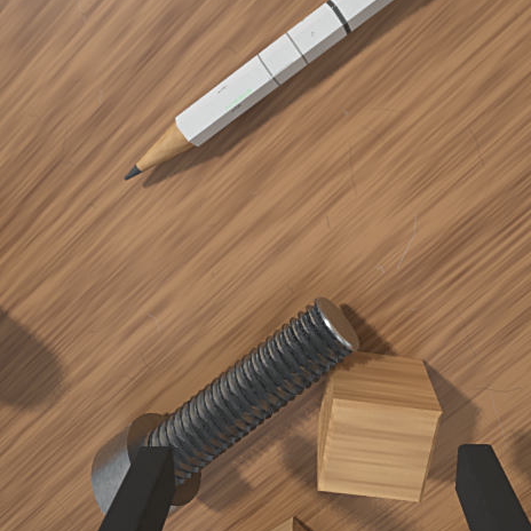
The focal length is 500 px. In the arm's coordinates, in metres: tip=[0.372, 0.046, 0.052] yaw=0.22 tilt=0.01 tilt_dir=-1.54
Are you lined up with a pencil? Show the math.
Pencil: pixel (295, 49)
Spot straight below the gripper: (316, 371)
Offset right in the image ≈ -0.005 m
Offset up in the image ≈ 0.103 m
Image right, in the arm's axes = (cos(yaw), sin(yaw)) = (cos(0.22), sin(0.22)) = (0.976, 0.218)
Image up, in the arm's axes = (-sin(yaw), cos(yaw)) = (-0.218, 0.976)
Move = offset right × image right + offset up × image up = -0.005 × (0.976, 0.218) + 0.103 × (-0.218, 0.976) = (-0.027, 0.099) m
Goal = tip + move = (0.372, 0.046) + (-0.027, 0.099) = (0.345, 0.145) m
Length of the move = √((-0.027)² + 0.099²) = 0.103 m
Lined up (within 0.02 m)? 0.103 ≥ 0.02, so no
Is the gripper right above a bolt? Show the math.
Bolt: pixel (230, 403)
Spot straight below the gripper: (316, 371)
Offset right in the image ≈ -0.025 m
Offset up in the image ≈ 0.004 m
Image right, in the arm's axes = (cos(yaw), sin(yaw)) = (cos(0.22), sin(0.22)) = (0.976, 0.218)
Image up, in the arm's axes = (-sin(yaw), cos(yaw)) = (-0.218, 0.976)
Move = offset right × image right + offset up × image up = -0.025 × (0.976, 0.218) + 0.004 × (-0.218, 0.976) = (-0.025, -0.002) m
Goal = tip + move = (0.372, 0.046) + (-0.025, -0.002) = (0.347, 0.044) m
Length of the move = √((-0.025)² + (-0.002)²) = 0.025 m
Lined up (within 0.02 m)? 0.025 ≥ 0.02, so no
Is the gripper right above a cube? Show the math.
Cube: pixel (377, 427)
Spot straight below the gripper: (316, 371)
Offset right in the image ≈ 0.018 m
Offset up in the image ≈ 0.001 m
Image right, in the arm's axes = (cos(yaw), sin(yaw)) = (cos(0.22), sin(0.22)) = (0.976, 0.218)
Image up, in the arm's axes = (-sin(yaw), cos(yaw)) = (-0.218, 0.976)
Move = offset right × image right + offset up × image up = 0.018 × (0.976, 0.218) + 0.001 × (-0.218, 0.976) = (0.017, 0.005) m
Goal = tip + move = (0.372, 0.046) + (0.017, 0.005) = (0.389, 0.051) m
Length of the move = √(0.017² + 0.005²) = 0.018 m
Lined up (within 0.02 m)? 0.018 < 0.02, so yes
